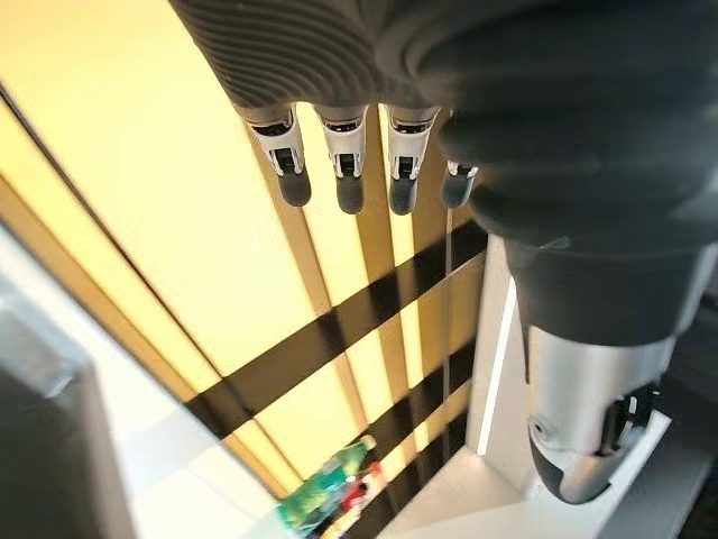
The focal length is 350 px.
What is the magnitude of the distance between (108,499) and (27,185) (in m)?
0.387

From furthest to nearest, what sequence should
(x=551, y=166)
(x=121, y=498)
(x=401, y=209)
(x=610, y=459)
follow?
(x=121, y=498), (x=401, y=209), (x=610, y=459), (x=551, y=166)

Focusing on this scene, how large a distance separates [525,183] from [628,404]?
73mm

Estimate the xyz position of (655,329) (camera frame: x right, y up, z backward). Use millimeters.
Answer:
(64, -9, -79)

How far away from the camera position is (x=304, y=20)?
63 mm

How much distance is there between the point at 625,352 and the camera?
0.278 feet

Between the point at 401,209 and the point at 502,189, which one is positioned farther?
the point at 401,209

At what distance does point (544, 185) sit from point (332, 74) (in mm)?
48

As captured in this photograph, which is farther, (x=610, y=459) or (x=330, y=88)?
(x=610, y=459)

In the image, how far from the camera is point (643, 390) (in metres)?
0.094

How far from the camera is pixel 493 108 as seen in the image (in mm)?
60

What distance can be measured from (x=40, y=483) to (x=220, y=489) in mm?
502

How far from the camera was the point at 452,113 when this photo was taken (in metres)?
0.068

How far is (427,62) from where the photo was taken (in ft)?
0.196

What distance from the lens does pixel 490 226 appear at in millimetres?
78

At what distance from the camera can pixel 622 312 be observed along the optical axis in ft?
0.254

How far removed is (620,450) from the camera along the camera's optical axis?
0.360ft

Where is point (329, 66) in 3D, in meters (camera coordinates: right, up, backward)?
(-0.008, 0.045, -0.072)

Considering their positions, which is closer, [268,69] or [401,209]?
[268,69]

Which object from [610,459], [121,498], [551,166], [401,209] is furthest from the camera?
[121,498]

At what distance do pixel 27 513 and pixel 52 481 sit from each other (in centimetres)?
2.4

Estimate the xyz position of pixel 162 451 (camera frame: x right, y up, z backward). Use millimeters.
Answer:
(-320, -255, -552)
